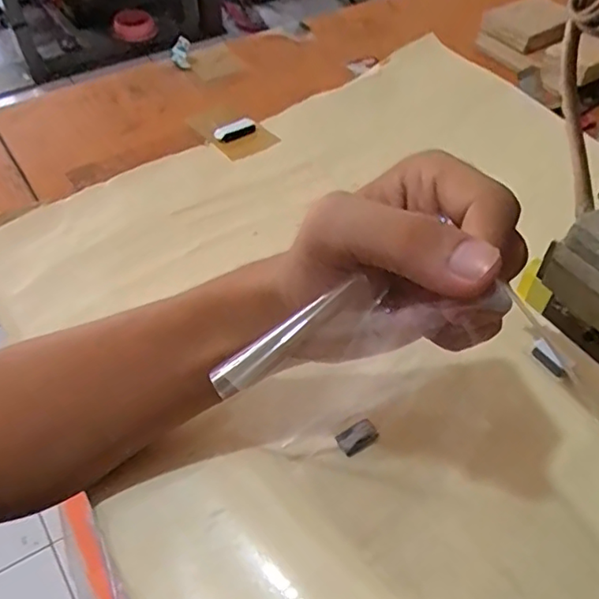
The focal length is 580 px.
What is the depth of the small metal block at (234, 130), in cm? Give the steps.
Opposite edges: (214, 138), (255, 122)
True size: about 3.7 cm
Apparent size = sqrt((255 - 214)^2 + (138 - 122)^2) = 44 px
Depth = focal length * true size / apparent size = 580 * 3.7 / 44 = 48.8 cm
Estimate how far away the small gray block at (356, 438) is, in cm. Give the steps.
Opposite edges: (339, 448), (374, 426)
True size: about 2.3 cm
Apparent size = sqrt((374 - 339)^2 + (448 - 426)^2) = 41 px
Depth = focal length * true size / apparent size = 580 * 2.3 / 41 = 32.5 cm
